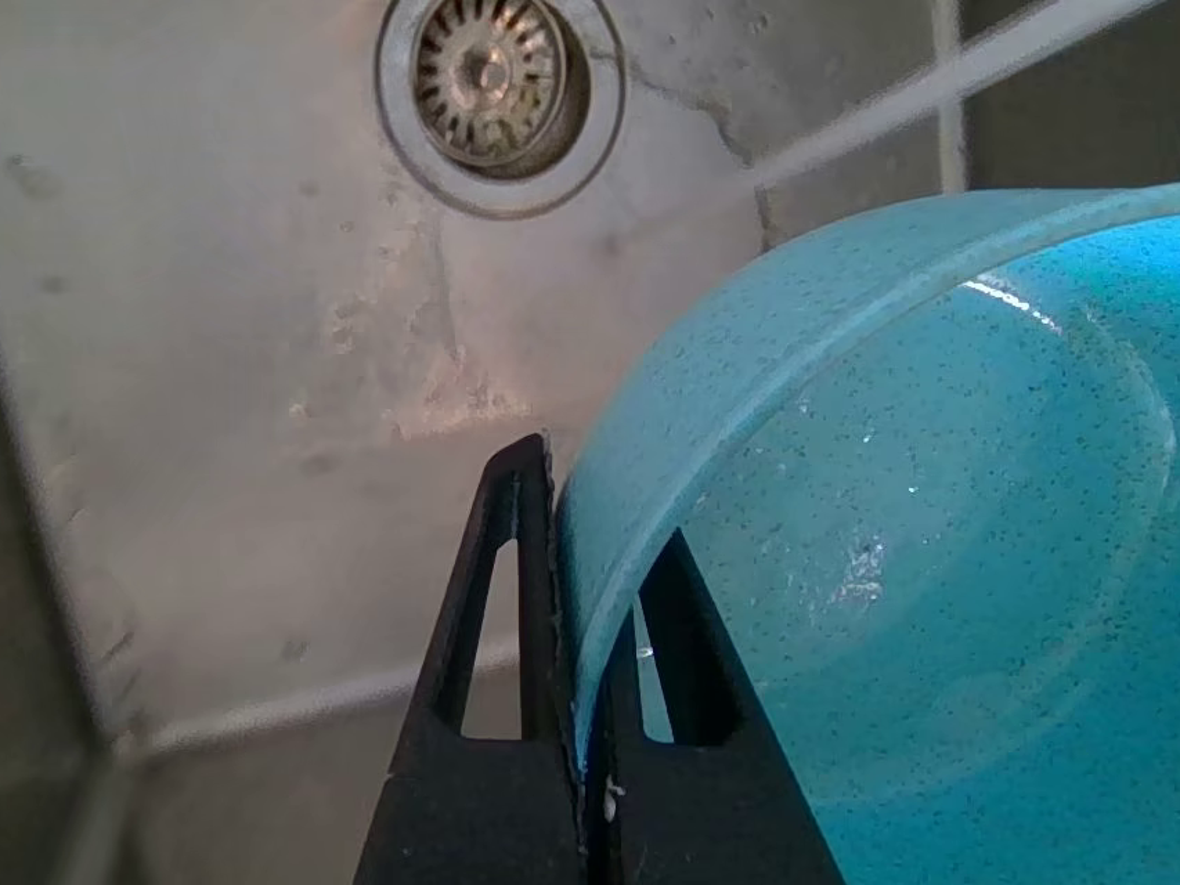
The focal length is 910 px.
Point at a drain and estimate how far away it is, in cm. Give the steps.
Pixel: (500, 78)
Edge pixels: (381, 108), (621, 108)
Size in the image = 621 − 381 = 240 px
Actual size ≈ 12.0 cm
Distance = focal length × actual size / size in the image = 910 × 12.0 / 240 = 45.5 cm
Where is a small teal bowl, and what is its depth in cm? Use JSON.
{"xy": [980, 437], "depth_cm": 14.6}
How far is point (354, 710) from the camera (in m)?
0.447
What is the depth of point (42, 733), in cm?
34.8
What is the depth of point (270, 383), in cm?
42.2
